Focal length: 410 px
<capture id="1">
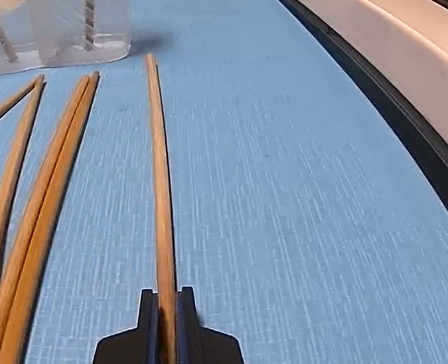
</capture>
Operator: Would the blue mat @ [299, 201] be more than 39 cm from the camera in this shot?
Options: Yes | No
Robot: No
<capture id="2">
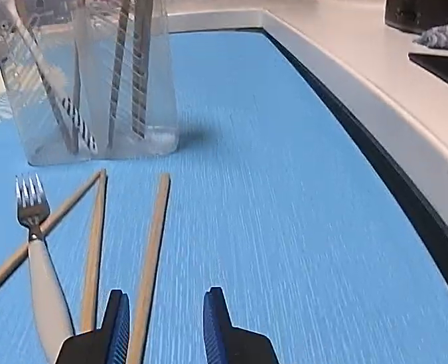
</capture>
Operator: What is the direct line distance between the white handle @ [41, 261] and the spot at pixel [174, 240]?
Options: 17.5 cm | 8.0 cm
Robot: 8.0 cm
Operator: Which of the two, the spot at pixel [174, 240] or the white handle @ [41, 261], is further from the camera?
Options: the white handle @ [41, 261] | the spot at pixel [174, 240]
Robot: the spot at pixel [174, 240]
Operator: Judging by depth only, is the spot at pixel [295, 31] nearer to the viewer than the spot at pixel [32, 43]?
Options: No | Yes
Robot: No
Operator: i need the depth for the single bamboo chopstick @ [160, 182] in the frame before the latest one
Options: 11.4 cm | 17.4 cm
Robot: 17.4 cm
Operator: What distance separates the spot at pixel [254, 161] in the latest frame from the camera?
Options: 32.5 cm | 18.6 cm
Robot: 32.5 cm
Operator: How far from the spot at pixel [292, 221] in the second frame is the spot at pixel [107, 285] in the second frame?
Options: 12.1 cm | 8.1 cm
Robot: 12.1 cm
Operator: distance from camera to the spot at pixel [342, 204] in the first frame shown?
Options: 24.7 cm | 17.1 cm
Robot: 17.1 cm
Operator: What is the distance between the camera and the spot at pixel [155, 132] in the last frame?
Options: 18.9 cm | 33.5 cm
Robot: 33.5 cm
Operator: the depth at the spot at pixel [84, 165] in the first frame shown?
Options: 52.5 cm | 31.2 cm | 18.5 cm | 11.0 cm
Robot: 18.5 cm
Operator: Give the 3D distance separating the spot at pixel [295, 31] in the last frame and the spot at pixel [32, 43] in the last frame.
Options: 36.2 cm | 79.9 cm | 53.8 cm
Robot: 36.2 cm
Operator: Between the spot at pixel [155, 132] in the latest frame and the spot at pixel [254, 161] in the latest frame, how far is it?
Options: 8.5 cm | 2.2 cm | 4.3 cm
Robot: 8.5 cm
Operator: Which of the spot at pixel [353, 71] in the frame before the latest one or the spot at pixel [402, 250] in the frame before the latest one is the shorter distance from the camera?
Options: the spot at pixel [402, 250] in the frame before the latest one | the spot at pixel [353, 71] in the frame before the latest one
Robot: the spot at pixel [402, 250] in the frame before the latest one
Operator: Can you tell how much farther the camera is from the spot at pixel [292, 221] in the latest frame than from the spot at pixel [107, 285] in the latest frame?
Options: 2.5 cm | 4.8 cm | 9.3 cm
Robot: 4.8 cm
